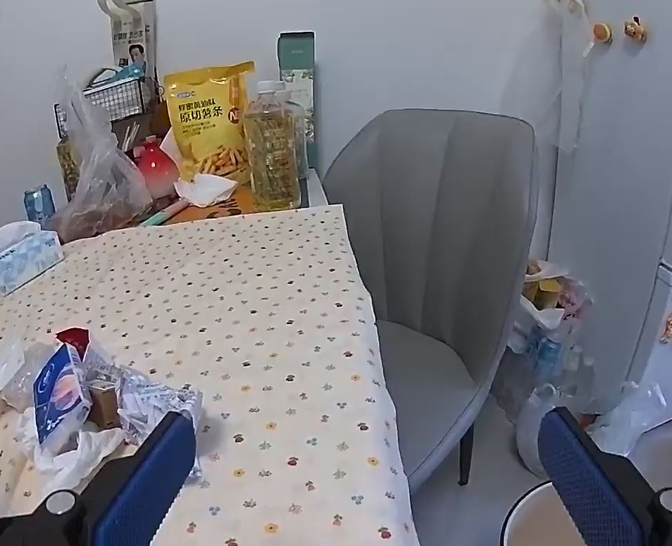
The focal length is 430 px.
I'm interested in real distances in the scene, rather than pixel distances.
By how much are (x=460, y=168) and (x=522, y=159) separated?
0.145m

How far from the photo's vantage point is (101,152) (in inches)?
29.26

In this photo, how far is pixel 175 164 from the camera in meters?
0.898

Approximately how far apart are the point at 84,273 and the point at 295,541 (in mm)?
538

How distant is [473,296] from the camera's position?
77.4cm

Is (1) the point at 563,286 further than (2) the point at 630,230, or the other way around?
(1) the point at 563,286

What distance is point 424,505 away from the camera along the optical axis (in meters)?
0.952

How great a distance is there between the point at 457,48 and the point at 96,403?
45.69 inches

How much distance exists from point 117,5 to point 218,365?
923 millimetres

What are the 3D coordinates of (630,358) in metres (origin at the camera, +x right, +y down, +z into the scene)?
(0.764, 0.219, 0.926)

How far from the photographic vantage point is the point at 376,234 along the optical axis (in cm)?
92.0

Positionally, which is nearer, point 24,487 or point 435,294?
point 24,487

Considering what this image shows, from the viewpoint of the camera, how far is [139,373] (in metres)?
0.352

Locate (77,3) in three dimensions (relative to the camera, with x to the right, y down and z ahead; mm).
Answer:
(-737, -754, 876)

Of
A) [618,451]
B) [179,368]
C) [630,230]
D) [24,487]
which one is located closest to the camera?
[24,487]

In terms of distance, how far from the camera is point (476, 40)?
1031 millimetres

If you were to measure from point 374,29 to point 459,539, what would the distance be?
4.250ft

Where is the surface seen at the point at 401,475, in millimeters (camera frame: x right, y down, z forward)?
(43, 136, 267)

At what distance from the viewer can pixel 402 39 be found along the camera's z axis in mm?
1026

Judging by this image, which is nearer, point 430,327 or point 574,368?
point 430,327

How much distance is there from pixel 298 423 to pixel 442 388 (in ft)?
1.654

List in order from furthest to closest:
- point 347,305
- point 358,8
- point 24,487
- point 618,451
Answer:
point 358,8 > point 618,451 > point 347,305 > point 24,487

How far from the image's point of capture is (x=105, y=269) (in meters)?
0.584
